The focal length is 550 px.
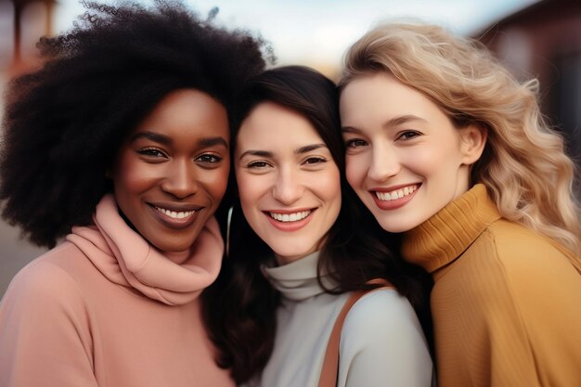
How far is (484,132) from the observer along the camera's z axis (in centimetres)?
247

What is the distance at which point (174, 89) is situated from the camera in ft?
7.48

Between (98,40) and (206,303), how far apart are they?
1.29 metres

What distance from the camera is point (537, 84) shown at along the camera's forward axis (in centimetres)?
270

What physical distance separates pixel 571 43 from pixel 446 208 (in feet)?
16.3

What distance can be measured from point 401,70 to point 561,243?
1017mm

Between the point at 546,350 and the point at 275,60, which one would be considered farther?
the point at 275,60

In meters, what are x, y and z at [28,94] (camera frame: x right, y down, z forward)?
(-1.10, -0.42, 2.33)

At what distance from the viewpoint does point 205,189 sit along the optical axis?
2.38 metres

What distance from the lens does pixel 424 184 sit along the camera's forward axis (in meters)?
2.34

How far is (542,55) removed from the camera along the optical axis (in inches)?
253

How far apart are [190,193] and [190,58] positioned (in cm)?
56

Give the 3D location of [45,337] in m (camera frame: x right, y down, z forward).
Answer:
(-0.83, 0.49, 1.87)

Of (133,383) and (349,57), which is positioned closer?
(133,383)

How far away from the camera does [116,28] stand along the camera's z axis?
7.51 ft

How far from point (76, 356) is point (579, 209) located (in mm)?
2420

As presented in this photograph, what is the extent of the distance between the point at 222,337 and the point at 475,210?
4.15 ft

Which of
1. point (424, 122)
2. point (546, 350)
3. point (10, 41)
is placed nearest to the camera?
point (546, 350)

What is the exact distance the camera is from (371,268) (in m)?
2.50

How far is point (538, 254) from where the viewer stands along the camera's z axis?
201cm

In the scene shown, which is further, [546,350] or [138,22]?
[138,22]

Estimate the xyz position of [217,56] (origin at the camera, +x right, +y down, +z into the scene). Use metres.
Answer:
(-0.32, -0.61, 2.44)

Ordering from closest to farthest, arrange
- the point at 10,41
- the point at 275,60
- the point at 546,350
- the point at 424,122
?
the point at 546,350, the point at 424,122, the point at 275,60, the point at 10,41
